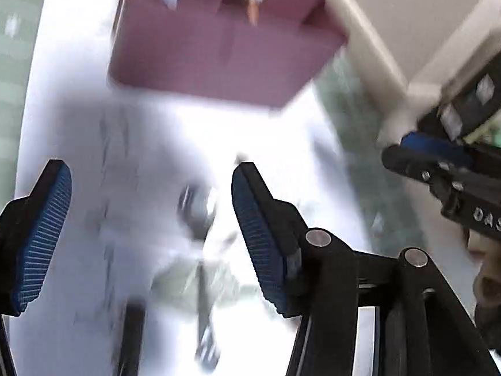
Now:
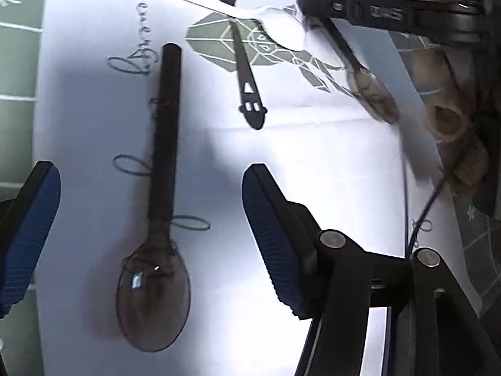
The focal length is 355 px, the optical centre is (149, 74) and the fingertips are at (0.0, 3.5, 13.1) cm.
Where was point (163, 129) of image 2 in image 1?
out of view
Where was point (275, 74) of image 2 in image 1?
[236, 314]
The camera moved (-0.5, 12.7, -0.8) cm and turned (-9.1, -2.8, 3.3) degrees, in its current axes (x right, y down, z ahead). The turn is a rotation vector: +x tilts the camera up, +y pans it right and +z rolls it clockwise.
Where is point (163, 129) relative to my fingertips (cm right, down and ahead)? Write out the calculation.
Match in image 1: out of view, so can't triangulate
Depth ~ 18.8 cm
Right of the camera = (x - centre x) * depth / focal length = (163 - 149) * 18.8 / 355 = 0.7 cm
Down from the camera = (y - centre y) * depth / focal length = (129 - 74) * 18.8 / 355 = 2.9 cm
From the fingertips = (right, down, depth) - fingertips = (0.7, 2.9, 18.8) - (0.0, 3.5, 13.1) = (0.7, -0.6, 5.7) cm
Would closing now pinch that exact spot? no
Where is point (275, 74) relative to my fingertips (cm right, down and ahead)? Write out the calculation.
Match in image 1: (236, 314)
Lens distortion: too large to triangulate
Depth ~ 22.4 cm
Right of the camera ~ 8.3 cm
Down from the camera ~ 0.0 cm
From the fingertips = (right, down, depth) - fingertips = (8.3, 0.0, 22.4) - (0.0, 3.5, 13.1) = (8.3, -3.5, 9.3) cm
Would closing now pinch that exact spot? no
